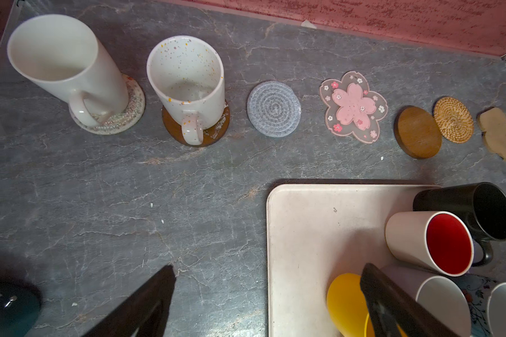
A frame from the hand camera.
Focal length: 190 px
Current distance from fingertips to the speckled white cup?
=> ~0.307m.
For a straight-on approach to the beige woven coaster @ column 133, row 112, what lateral and vertical repositioning does the gripper need first?
=> Left by 0.219m, up by 0.023m.
The gripper needs to line up with the brown disc; what side-to-side move does that take?
=> Left by 0.085m.
What is the depth gap between the gripper fingertips and the beige woven coaster, along the approach direction only?
=> ~0.251m.
